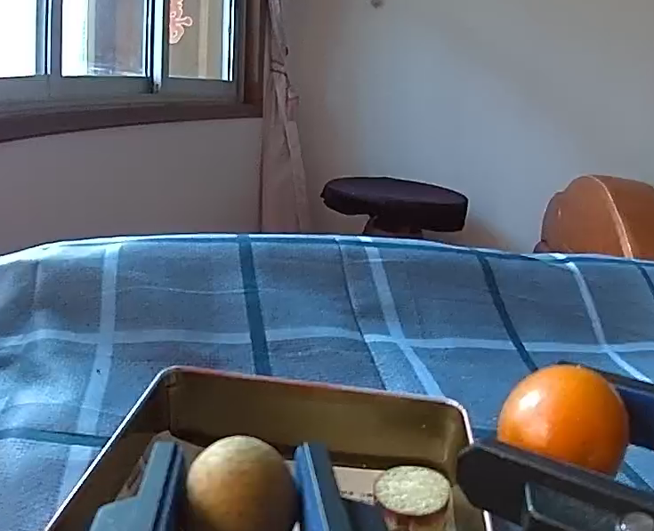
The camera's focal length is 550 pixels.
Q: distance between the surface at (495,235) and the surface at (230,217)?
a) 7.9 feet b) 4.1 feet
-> b
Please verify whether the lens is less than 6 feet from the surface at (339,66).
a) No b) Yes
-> a
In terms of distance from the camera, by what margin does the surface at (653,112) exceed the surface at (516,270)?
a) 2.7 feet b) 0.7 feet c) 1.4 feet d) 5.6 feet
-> d
